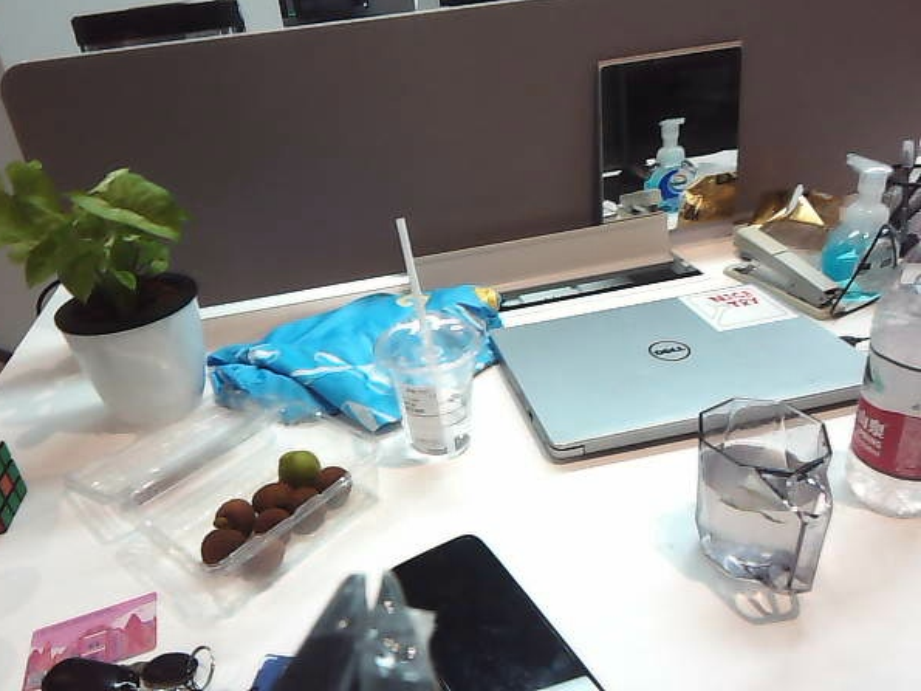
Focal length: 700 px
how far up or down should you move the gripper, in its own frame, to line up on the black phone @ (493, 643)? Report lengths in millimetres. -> 315 down
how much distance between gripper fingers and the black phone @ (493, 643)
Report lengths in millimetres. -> 391
